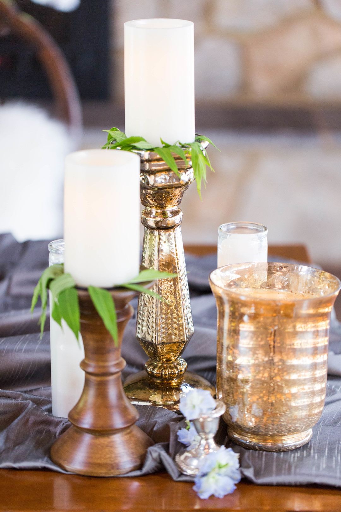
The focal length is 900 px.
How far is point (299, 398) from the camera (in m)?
0.912
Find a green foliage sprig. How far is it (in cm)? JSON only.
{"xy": [97, 296], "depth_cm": 86.0}
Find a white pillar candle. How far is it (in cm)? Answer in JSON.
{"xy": [64, 353], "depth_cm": 101.0}
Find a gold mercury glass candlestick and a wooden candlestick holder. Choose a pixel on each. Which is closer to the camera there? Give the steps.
Gold mercury glass candlestick: at (175, 306), depth ~ 107.1 cm
Wooden candlestick holder: at (103, 401), depth ~ 91.1 cm
Comparison: 91.1 < 107.1
Closer to the camera: wooden candlestick holder
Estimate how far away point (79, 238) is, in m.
0.878
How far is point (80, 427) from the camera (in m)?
0.906
